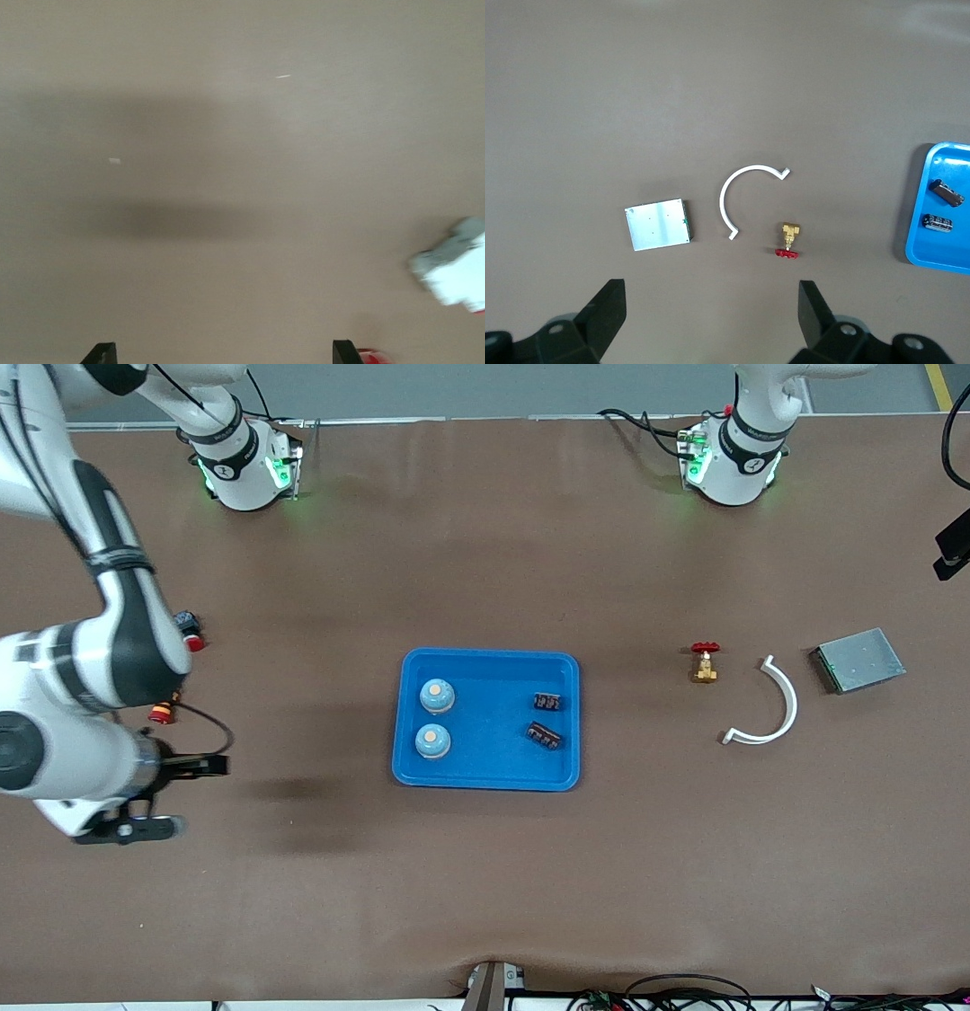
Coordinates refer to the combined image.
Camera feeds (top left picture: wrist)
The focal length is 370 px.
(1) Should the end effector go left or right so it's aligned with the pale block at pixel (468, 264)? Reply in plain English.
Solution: Right!
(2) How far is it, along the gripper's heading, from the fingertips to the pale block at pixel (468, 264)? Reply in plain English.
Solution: About 16.6 cm.
